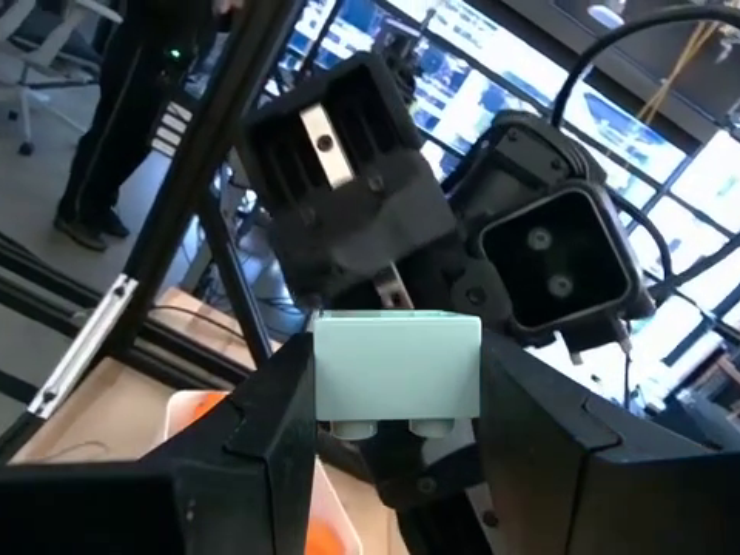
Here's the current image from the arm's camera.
**Question:** Find out if point 174,356 is farther than 54 inches from the camera
Write 1 for yes and 0 for no.
**Answer:** 0

**Question:** Nearer to camera: the block at 396,367, or point 651,480?
**Answer:** I'd say point 651,480.

**Question:** Depth estimate for point 165,356, please.
**Answer:** Around 23.3 inches.

**Question:** Which one is more distant from the lens: point 694,198 or point 262,90?
**Answer:** Point 694,198.

**Question:** Is the gap between the camera and point 113,378 smaller than 9 inches? Write 1 for yes and 0 for no.
**Answer:** 0

